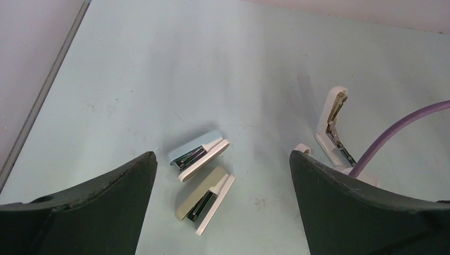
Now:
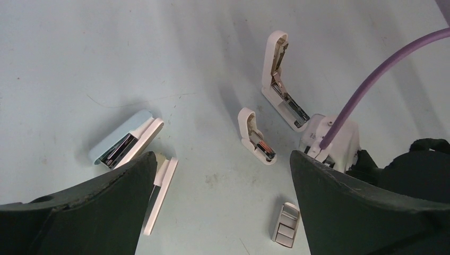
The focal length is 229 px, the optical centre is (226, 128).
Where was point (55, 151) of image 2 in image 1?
[143, 148]
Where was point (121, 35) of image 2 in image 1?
[208, 73]
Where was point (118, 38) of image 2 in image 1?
[205, 75]
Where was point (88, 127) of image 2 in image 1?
[170, 135]
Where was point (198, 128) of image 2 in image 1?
[255, 156]
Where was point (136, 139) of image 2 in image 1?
[206, 152]
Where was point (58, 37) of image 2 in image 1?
[164, 67]
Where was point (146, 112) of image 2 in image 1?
[217, 132]
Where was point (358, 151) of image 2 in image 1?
moved
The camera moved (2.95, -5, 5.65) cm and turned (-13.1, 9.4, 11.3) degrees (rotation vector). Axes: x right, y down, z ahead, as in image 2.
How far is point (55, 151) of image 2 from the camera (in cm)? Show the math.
Match in image 1: (143, 148)
Lens distortion: small
With the camera's turn undone = (143, 148) rotated by (13.1, -9.4, -11.3) degrees = (99, 116)
Parallax in x = 99 − 55 = 44 px
Pixels from centre = 99 − 226 = -127 px
Depth = (focal length × move right − pixels from centre × move ahead) ÷ parallax = (229 × 2.95 − (-127) × 5.65) ÷ 44 = (675.55 − (-717.55)) ÷ 44 = 1393.1 ÷ 44 = 31.7 cm
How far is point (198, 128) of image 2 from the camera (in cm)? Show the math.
Match in image 1: (255, 156)
Lens distortion: small
With the camera's turn undone = (255, 156) rotated by (13.1, -9.4, -11.3) degrees = (217, 101)
Parallax in y = 101 − 128 = -27 px
Pixels from centre = 101 − 128 = -27 px
Depth = (focal length × move down − pixels from centre × move ahead) ÷ parallax = (229 × (-5) − (-27) × 5.65) ÷ (-27) = (-1145 − (-152.55)) ÷ (-27) = -992.45 ÷ (-27) = 36.8 cm
